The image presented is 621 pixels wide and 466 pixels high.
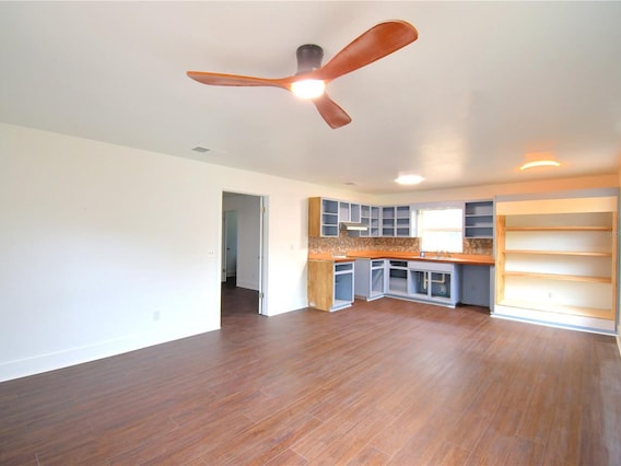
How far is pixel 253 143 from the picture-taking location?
3.44 m

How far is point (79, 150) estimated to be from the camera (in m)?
3.22

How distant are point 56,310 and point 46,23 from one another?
2.82 m

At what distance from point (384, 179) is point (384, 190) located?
1.59 m

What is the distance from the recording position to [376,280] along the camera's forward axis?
7.21 metres

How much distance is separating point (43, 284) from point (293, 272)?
12.0 feet

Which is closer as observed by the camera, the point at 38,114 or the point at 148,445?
the point at 148,445

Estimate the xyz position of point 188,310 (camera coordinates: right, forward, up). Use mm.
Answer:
(-1722, 4183, -1085)

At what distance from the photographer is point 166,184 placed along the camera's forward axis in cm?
393

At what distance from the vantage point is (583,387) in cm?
297

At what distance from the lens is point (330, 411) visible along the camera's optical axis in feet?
8.04

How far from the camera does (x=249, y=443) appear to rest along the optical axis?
2053mm

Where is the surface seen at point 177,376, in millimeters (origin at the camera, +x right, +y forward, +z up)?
(-1339, 2980, -1445)

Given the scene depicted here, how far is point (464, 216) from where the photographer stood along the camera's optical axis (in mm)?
6383

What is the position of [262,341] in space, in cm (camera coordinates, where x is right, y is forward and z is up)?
(-63, 397, -144)

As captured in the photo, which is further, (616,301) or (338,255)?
(338,255)

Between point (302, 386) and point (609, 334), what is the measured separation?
4.70 meters

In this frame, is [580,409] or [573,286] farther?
[573,286]

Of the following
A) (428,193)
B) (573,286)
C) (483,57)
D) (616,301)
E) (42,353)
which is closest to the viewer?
(483,57)

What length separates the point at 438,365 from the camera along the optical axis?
3.38 meters

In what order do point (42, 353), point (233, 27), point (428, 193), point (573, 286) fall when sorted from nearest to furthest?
point (233, 27) → point (42, 353) → point (573, 286) → point (428, 193)

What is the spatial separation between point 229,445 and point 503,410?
7.15ft

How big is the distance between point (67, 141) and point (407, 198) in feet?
21.9
